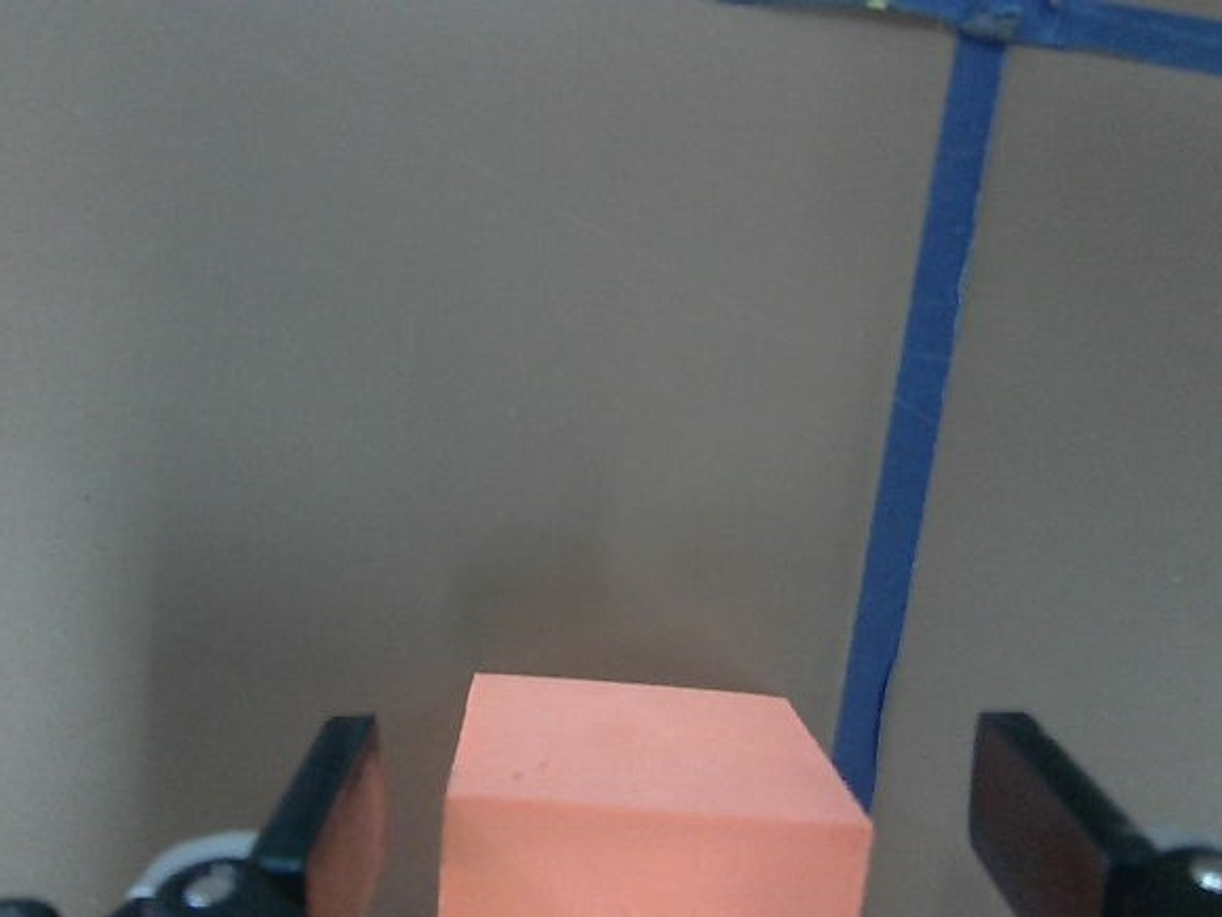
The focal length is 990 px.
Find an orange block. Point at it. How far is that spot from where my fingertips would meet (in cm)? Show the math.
Where the fingertips would meet: at (674, 741), depth ≈ 15.9 cm
Orange block: at (658, 844), depth ≈ 13.9 cm
Forward = object depth − fingertip depth = 13.9 − 15.9 = -2.0 cm
Right of the fingertips ≈ -0.4 cm
Down from the fingertips ≈ 1.0 cm
Distance = √(forward² + right² + down²) = √((-2.0)² + (-0.4)² + 1.0²) = 2.3 cm
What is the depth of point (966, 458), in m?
0.195
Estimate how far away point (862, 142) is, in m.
0.187
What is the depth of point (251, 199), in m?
0.185
